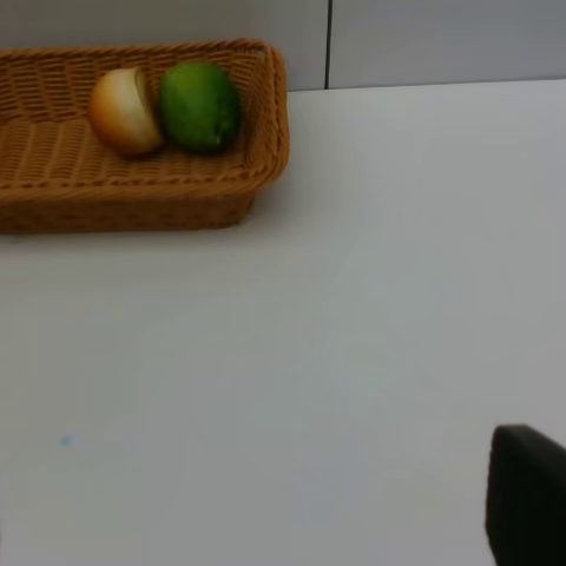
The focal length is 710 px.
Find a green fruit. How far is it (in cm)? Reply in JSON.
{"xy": [199, 100], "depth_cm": 52.2}
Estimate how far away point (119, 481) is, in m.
0.381
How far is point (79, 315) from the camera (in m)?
0.467
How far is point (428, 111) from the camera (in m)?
0.593
